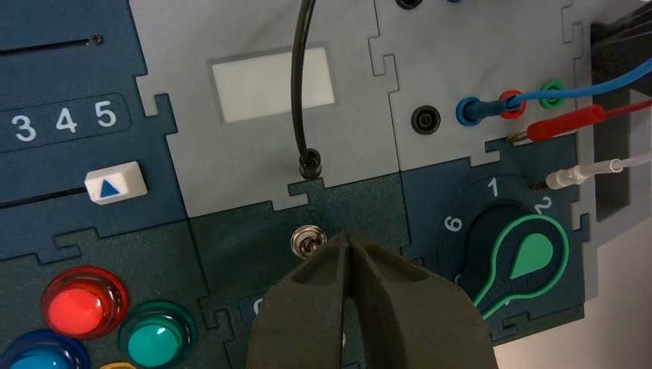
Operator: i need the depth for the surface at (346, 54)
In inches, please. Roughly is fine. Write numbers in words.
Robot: Six inches.
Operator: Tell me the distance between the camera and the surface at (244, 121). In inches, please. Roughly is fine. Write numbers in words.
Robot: Six inches.
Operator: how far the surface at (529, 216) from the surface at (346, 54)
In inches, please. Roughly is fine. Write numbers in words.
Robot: Four inches.
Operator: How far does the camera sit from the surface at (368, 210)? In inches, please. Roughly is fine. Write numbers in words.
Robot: Six inches.
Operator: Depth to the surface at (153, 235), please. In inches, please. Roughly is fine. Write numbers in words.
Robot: Six inches.
